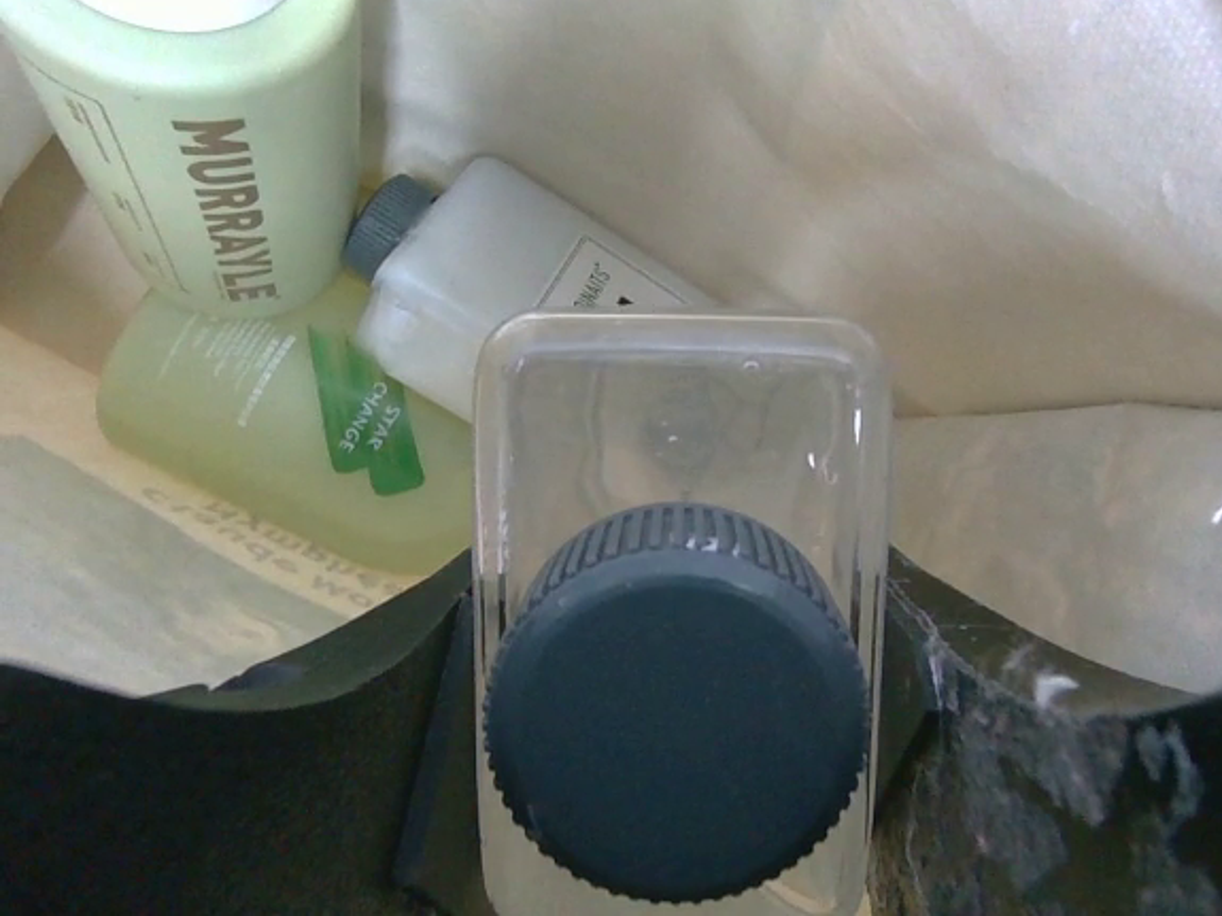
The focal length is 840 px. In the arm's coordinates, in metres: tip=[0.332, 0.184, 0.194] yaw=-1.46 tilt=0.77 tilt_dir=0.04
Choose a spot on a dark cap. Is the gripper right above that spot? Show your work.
Dark cap: at (676, 693)
Where the gripper would land: (683, 519)
Gap right in the picture ~ -0.005 m
Gap up in the picture ~ 0.000 m
Picture right, in the arm's axes = (cos(yaw), sin(yaw)) = (cos(-1.46), sin(-1.46)) = (0.111, -0.994)
Picture up, in the arm's axes = (-sin(yaw), cos(yaw)) = (0.994, 0.111)
Move = gap right * picture right + gap up * picture up = -0.005 * (0.111, -0.994) + 0.000 * (0.994, 0.111) = (-0.001, 0.005) m
Goal = tip + move = (0.332, 0.184) + (-0.001, 0.005) = (0.331, 0.189) m
Distance to move = sqrt((-0.001)**2 + 0.005**2) = 0.005 m
Lined up (within 0.02 m)? 0.005 < 0.02, so yes
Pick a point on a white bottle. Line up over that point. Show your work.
White bottle: at (460, 262)
Where the gripper would land: (683, 519)
Gap right in the picture ~ -0.061 m
Gap up in the picture ~ 0.053 m
Picture right, in the arm's axes = (cos(yaw), sin(yaw)) = (cos(-1.46), sin(-1.46)) = (0.111, -0.994)
Picture up, in the arm's axes = (-sin(yaw), cos(yaw)) = (0.994, 0.111)
Move = gap right * picture right + gap up * picture up = -0.061 * (0.111, -0.994) + 0.053 * (0.994, 0.111) = (0.046, 0.067) m
Goal = tip + move = (0.332, 0.184) + (0.046, 0.067) = (0.378, 0.251) m
Distance to move = sqrt(0.046**2 + 0.067**2) = 0.081 m
Lined up before moving (within 0.02 m)? 0.081 >= 0.02, so no
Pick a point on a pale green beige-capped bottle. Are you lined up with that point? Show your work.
Pale green beige-capped bottle: at (181, 32)
Where the gripper would land: (683, 519)
Gap right in the picture ~ -0.093 m
Gap up in the picture ~ 0.090 m
Picture right, in the arm's axes = (cos(yaw), sin(yaw)) = (cos(-1.46), sin(-1.46)) = (0.111, -0.994)
Picture up, in the arm's axes = (-sin(yaw), cos(yaw)) = (0.994, 0.111)
Move = gap right * picture right + gap up * picture up = -0.093 * (0.111, -0.994) + 0.090 * (0.994, 0.111) = (0.079, 0.102) m
Goal = tip + move = (0.332, 0.184) + (0.079, 0.102) = (0.411, 0.286) m
Distance to move = sqrt(0.079**2 + 0.102**2) = 0.129 m
Lined up (within 0.02 m)? 0.129 >= 0.02, so no
